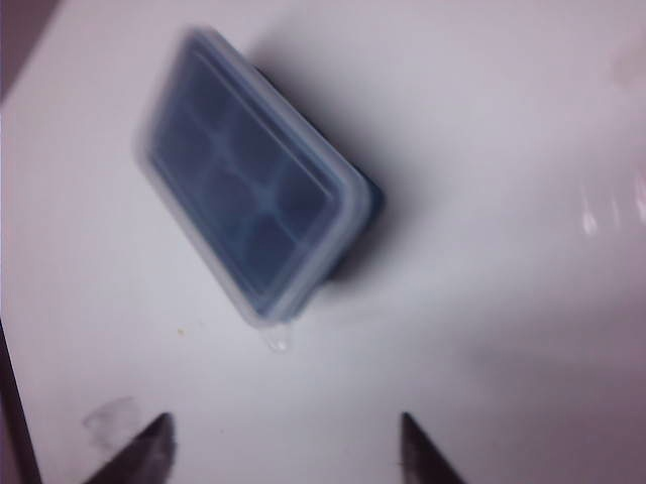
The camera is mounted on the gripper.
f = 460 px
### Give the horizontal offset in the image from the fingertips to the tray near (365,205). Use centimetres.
2 cm to the right.

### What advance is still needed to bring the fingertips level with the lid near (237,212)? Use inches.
Approximately 4 in.

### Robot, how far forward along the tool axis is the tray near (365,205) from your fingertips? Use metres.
Approximately 0.07 m.

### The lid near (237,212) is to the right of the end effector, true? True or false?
False.

